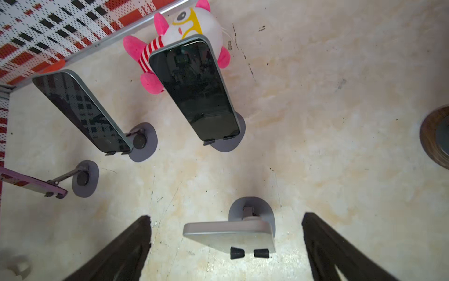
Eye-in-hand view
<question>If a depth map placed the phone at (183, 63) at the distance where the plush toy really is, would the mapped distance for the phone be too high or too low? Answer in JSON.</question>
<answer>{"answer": "too high"}</answer>
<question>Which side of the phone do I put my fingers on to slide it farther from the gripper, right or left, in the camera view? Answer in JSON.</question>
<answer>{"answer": "right"}</answer>
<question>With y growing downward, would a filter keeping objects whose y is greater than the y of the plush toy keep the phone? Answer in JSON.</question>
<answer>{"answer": "yes"}</answer>
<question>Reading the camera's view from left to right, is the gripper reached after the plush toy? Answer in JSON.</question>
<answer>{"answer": "yes"}</answer>
